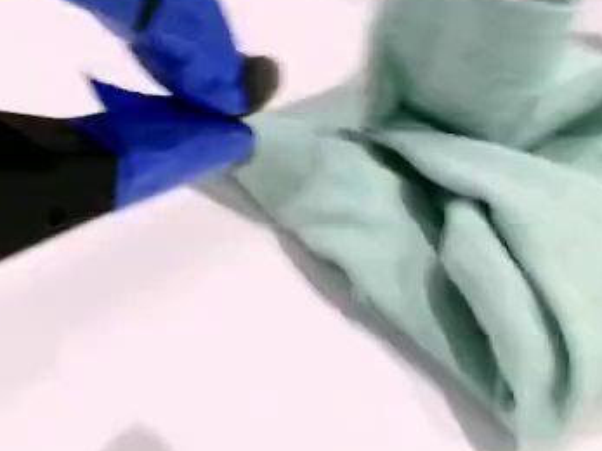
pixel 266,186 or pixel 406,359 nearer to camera Pixel 406,359.
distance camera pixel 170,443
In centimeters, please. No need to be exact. 14 centimetres.
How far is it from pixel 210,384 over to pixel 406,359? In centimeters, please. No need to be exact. 4 centimetres.
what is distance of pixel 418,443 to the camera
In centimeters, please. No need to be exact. 14 centimetres.
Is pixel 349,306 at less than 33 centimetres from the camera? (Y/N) Y.
